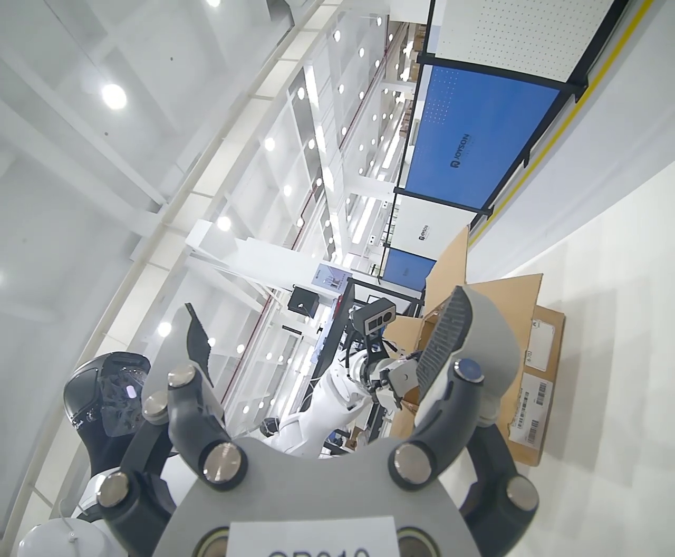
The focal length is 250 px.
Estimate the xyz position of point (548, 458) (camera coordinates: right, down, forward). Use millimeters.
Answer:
(299, 244, 315)

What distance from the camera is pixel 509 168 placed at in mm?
2393

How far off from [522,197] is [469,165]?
0.64m

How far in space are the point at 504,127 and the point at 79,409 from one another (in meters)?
3.03

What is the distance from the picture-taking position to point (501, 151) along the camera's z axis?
227.2 centimetres

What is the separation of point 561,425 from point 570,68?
2434 mm

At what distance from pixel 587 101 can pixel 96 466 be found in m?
2.82

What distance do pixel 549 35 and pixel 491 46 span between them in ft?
1.16

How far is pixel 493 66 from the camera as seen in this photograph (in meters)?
1.71

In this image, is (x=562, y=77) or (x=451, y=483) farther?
(x=562, y=77)

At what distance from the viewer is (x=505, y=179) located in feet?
8.28

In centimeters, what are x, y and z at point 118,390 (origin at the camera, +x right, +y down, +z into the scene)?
(-46.0, 25.0, 54.5)

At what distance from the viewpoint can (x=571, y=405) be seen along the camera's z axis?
308mm

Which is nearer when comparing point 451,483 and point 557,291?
point 557,291

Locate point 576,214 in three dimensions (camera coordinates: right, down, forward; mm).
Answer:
(1425, -359, 1344)

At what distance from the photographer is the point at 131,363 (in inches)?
23.97

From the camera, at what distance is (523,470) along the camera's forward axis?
1.146 ft

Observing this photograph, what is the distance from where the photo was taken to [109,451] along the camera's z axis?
483 millimetres

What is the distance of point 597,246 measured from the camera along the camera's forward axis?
33.3 cm

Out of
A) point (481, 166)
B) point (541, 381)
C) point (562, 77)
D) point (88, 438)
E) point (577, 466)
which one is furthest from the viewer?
point (481, 166)

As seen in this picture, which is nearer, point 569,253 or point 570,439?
point 570,439

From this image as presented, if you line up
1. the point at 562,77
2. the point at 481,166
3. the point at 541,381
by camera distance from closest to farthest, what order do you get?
the point at 541,381, the point at 562,77, the point at 481,166

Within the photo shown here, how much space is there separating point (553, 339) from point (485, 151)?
2.64 metres
